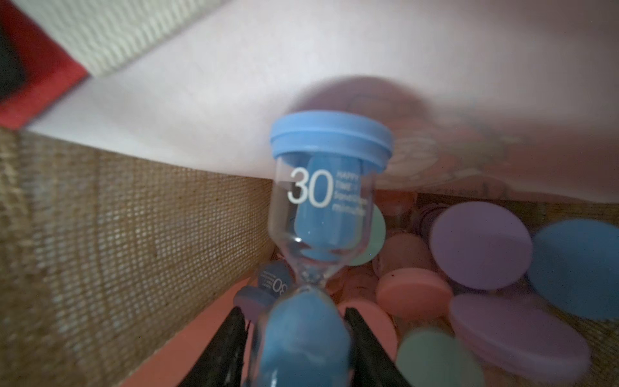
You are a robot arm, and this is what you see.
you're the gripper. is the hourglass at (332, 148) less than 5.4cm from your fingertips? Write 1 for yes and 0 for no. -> 0
